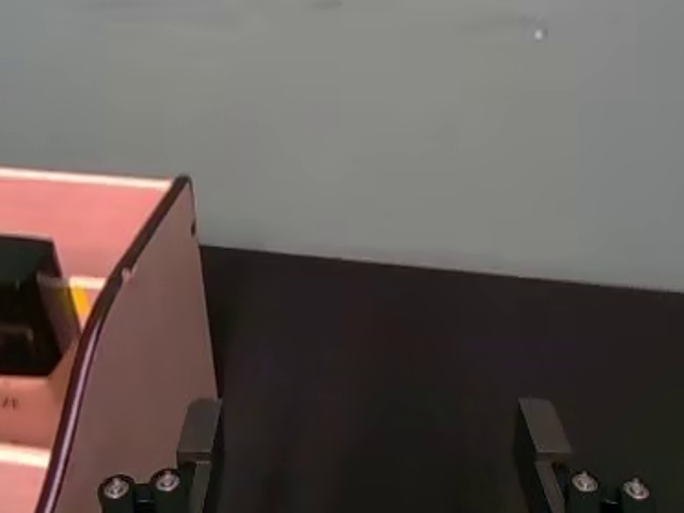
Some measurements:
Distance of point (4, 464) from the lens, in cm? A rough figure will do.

22 centimetres.

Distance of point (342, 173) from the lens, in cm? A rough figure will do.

46 centimetres.

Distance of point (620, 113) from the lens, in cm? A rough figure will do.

41 centimetres.

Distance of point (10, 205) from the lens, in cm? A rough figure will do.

31 centimetres.

